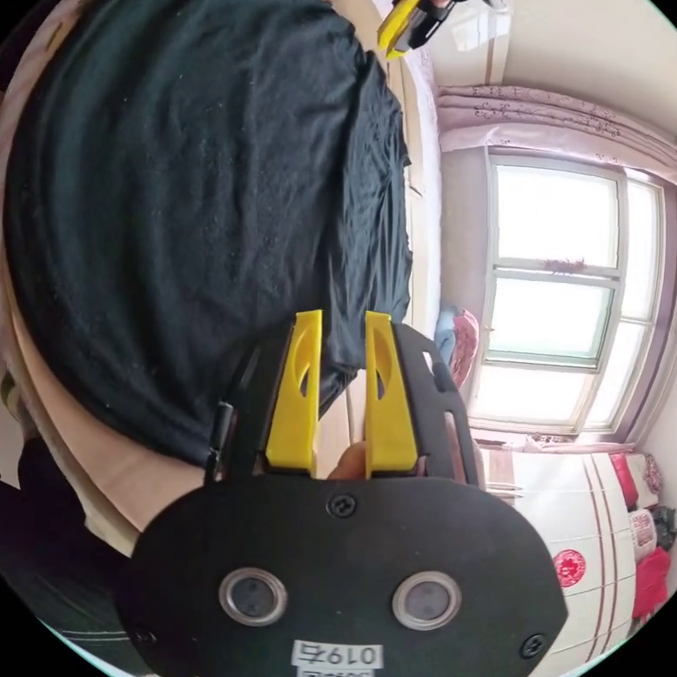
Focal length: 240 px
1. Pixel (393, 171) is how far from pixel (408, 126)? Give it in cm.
Estimated: 36 centimeters.
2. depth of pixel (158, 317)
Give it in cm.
Depth: 10 centimeters.
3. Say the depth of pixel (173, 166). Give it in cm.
9 centimeters from the camera.
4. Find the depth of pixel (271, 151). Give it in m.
Approximately 0.15 meters.
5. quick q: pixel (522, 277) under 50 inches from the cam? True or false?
false
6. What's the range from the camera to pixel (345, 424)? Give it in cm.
Around 33 centimeters.
